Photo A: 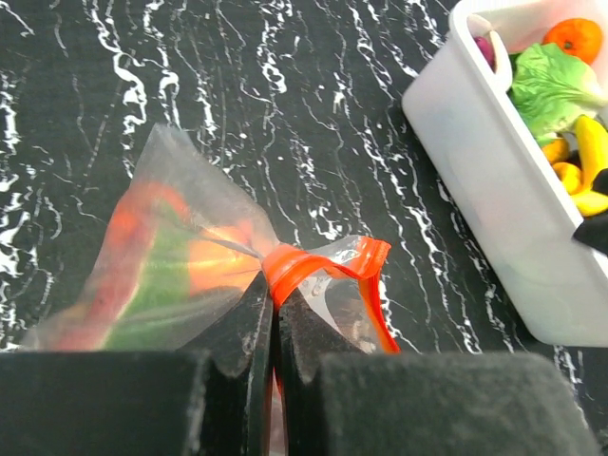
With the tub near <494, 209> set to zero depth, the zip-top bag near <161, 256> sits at -0.120 metres.
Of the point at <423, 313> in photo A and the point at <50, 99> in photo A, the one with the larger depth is the point at <423, 313> in photo A.
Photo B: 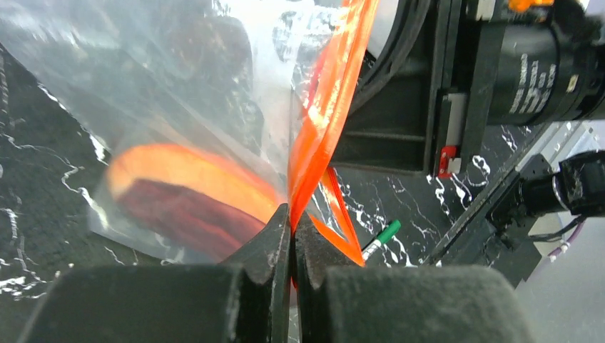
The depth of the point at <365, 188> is 0.414 metres.
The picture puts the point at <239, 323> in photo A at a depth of 0.096 metres.
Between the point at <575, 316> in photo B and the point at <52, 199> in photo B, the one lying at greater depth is the point at <575, 316> in photo B.
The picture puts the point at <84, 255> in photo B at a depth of 0.287 metres.
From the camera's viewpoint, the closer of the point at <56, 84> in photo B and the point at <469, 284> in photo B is the point at <469, 284> in photo B.
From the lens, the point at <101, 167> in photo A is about 0.385 metres away.
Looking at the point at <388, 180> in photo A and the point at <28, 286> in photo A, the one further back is the point at <388, 180> in photo A.
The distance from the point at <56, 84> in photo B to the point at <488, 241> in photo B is 0.596 metres.
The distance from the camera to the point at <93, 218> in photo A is 0.368 metres.
